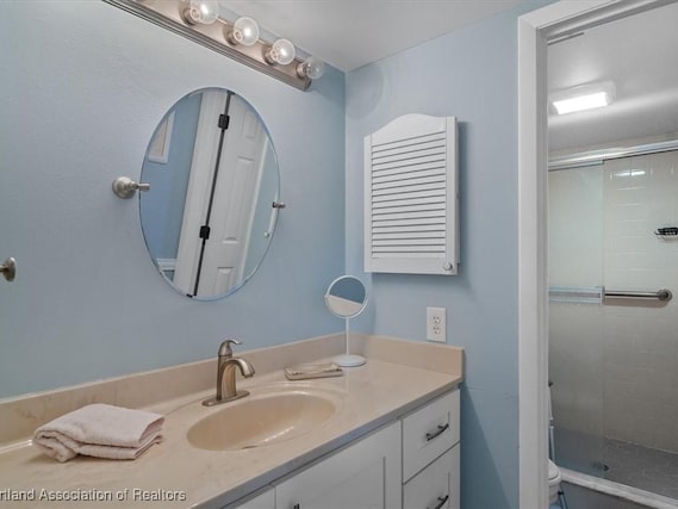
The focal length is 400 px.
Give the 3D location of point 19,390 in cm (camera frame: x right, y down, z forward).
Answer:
(-72, 31, 92)

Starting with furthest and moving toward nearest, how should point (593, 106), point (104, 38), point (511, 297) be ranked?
1. point (593, 106)
2. point (511, 297)
3. point (104, 38)

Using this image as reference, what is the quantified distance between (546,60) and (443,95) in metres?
0.35

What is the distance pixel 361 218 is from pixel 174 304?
86 cm

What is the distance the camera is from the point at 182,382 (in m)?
1.20

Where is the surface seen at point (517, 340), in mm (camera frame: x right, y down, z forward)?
(595, 285, 1307)

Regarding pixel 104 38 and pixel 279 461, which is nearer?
pixel 279 461

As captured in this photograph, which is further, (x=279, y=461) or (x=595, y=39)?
(x=595, y=39)

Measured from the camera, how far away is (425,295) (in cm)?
154

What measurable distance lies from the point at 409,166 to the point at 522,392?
889mm

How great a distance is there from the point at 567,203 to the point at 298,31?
2058mm

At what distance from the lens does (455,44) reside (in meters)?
1.46

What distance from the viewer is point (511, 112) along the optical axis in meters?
1.33

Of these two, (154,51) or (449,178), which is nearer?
(154,51)

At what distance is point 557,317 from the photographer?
260 centimetres

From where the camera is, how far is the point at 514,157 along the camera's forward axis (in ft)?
4.34

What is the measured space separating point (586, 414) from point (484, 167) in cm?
207

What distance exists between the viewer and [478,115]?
55.6 inches

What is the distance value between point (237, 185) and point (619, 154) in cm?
244

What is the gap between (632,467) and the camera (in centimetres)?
244

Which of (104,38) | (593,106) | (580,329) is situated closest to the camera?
(104,38)

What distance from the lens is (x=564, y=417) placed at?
2564mm

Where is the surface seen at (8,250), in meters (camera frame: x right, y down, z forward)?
(-0.73, -0.01, 0.90)
